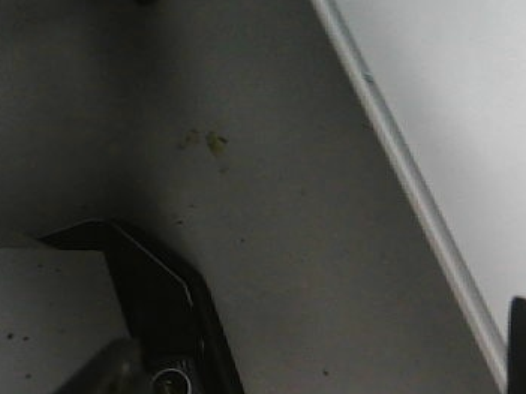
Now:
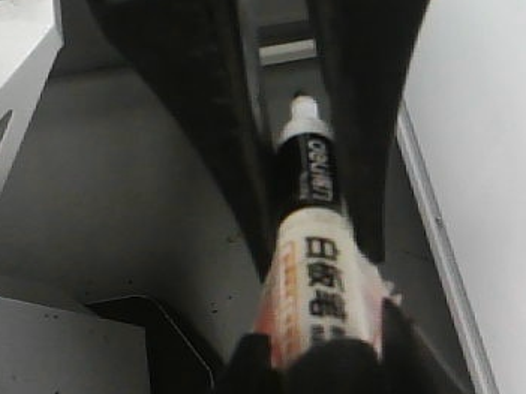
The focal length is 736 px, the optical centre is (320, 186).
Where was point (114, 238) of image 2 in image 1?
[58, 166]
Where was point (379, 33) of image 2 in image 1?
moved
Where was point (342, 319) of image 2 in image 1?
moved
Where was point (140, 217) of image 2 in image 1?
[80, 140]
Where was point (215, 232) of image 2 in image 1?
[162, 141]
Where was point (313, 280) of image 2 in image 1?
moved
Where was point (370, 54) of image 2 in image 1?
out of view
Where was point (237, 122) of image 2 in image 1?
moved
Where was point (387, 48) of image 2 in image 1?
moved
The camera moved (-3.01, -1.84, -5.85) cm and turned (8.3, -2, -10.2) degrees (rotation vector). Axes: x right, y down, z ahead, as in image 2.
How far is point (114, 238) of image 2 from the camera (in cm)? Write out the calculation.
In image 1: (58, 166)
Lens distortion: small
With the camera's turn undone = (58, 166) rotated by (-8.3, 2, 10.2) degrees = (84, 228)
Disparity in x = 84 − 114 = -30 px
Pixels from centre = 84 − 320 = -236 px
Depth = (focal length × move right − pixels from centre × move ahead) / disparity = (736 × (-3.01) − (-236) × (-5.85)) / (-30) = (-2215.36 − 1380.6) / (-30) = -3595.96 / (-30) = 119.9 cm
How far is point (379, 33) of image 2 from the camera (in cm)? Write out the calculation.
In image 1: it moved, so can't triangulate
Depth ≈ 14.4 cm
